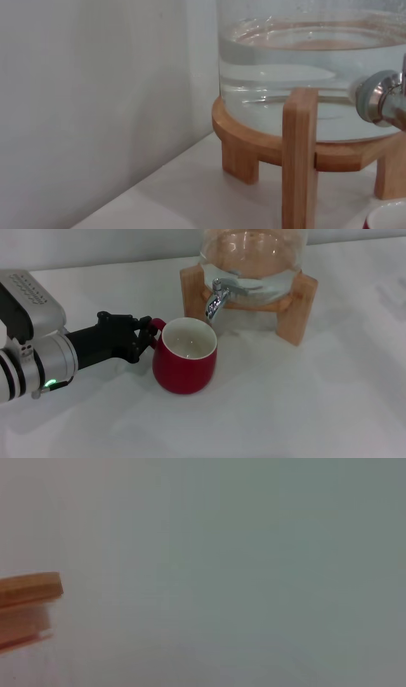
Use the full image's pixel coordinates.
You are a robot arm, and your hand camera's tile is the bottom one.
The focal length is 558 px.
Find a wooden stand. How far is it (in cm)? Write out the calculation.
Pixel: (20, 597)
Endpoints: (20, 576), (23, 603)
Size in pixels = √((23 − 20)² + (603 − 576)²) = 27 px
Physical size ≈ 1.3 cm
Distance = focal length × physical size ÷ size in pixels = 558 × 1.3 ÷ 27 = 26.9 cm
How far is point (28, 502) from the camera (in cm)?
41.2
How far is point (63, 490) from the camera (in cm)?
40.8
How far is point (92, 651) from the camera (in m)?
0.410
